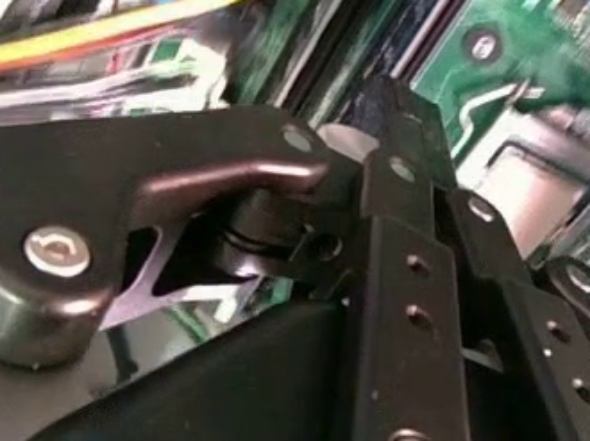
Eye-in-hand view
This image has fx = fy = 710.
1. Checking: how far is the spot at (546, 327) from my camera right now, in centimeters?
About 9.6 cm
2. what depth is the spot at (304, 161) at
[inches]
About 4.7 in
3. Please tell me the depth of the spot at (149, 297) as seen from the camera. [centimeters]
About 10.7 cm
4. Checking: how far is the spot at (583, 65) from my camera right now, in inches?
About 7.6 in
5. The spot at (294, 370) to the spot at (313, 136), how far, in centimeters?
About 5.6 cm
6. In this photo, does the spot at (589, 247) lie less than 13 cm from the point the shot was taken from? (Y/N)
N
